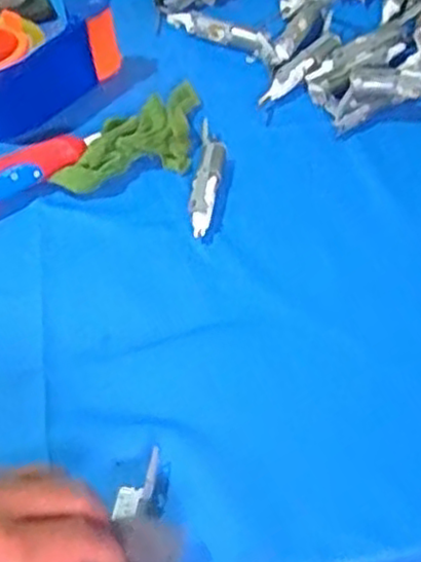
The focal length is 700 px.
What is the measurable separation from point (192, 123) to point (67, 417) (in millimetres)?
286

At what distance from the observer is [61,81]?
2.082 feet

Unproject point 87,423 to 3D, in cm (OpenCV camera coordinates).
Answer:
(-8.0, 9.3, 44.3)

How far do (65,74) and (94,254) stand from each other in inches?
7.19

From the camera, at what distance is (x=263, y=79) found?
2.163 feet

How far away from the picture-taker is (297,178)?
59.5cm

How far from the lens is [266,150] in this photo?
0.610 metres

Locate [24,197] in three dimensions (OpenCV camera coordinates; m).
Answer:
(-0.150, -0.064, 0.573)

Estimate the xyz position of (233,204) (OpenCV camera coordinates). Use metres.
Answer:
(0.017, -0.056, 0.569)

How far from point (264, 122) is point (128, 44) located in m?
0.168

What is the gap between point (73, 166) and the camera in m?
0.577

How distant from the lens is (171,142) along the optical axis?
23.60 inches

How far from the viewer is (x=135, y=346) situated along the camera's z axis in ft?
1.584

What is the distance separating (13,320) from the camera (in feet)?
1.663

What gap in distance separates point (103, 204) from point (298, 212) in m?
0.156

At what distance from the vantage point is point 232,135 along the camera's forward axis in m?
0.614

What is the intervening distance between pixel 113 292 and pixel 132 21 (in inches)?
12.86

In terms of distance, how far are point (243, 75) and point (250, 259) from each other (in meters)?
0.203
